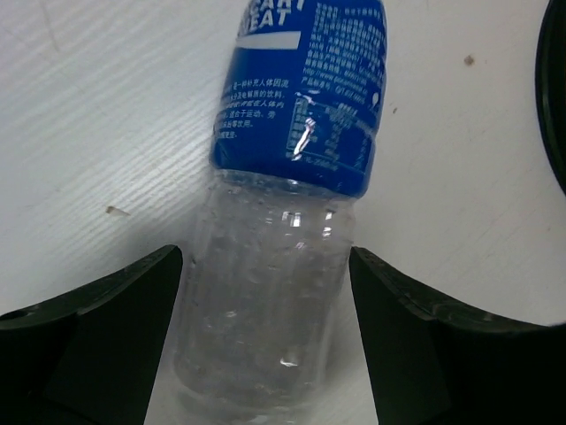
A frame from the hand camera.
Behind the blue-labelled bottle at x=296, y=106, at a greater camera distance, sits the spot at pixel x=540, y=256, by 10.0 centimeters.
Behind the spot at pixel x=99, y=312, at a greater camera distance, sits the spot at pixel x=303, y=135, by 2.8 centimeters.
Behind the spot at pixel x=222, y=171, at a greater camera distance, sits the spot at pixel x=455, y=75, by 6.8 centimeters.
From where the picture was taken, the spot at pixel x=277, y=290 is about 17.6 centimeters away.
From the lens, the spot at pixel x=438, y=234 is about 19.6 centimeters away.
